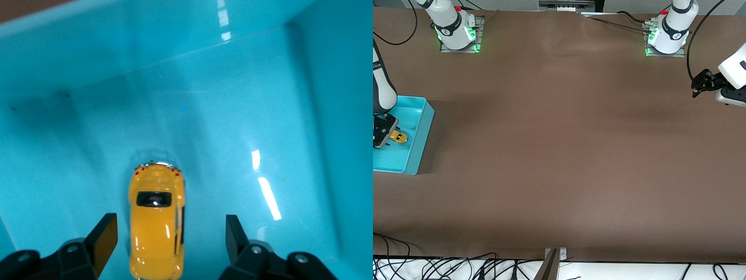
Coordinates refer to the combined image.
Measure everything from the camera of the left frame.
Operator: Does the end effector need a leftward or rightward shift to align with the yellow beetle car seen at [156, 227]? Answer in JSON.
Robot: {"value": "left"}
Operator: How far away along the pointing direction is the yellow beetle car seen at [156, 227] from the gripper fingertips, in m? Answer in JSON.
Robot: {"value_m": 0.017}
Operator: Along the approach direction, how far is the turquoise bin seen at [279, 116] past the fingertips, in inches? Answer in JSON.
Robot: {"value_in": 1.4}
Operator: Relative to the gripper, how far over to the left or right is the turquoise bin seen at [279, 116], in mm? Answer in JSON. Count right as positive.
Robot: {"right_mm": 90}
